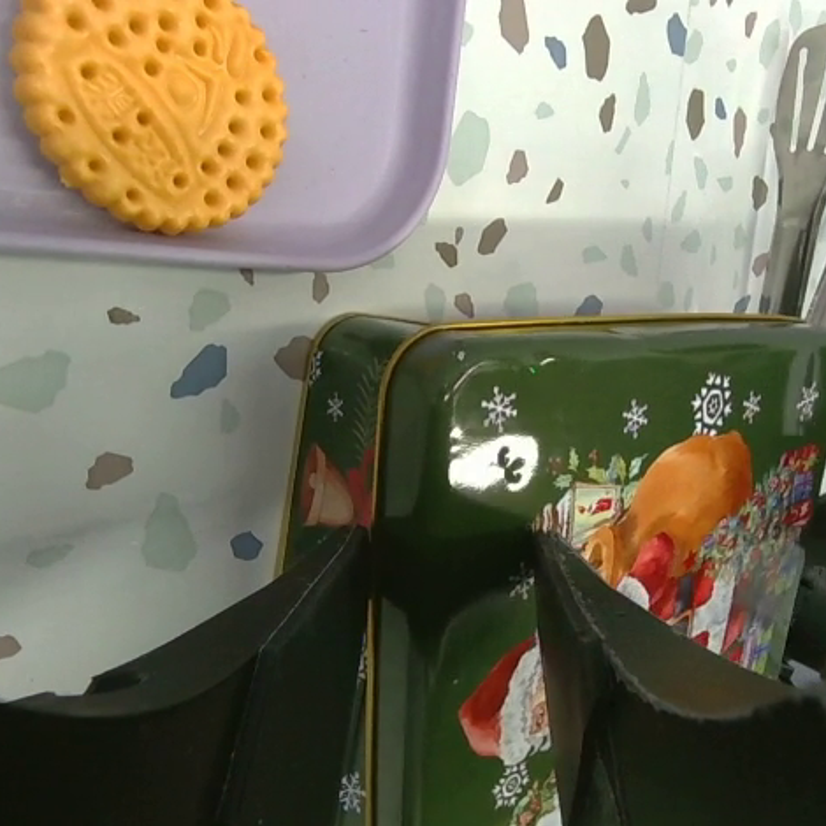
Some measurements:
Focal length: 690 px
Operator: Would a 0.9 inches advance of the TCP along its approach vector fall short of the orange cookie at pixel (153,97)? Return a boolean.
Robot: True
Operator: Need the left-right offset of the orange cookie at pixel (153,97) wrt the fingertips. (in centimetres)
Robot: 5.2 centimetres to the left or so.
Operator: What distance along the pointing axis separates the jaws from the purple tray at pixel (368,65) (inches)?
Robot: About 3.7 inches along the axis.
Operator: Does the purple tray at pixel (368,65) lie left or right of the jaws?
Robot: I'd say left.
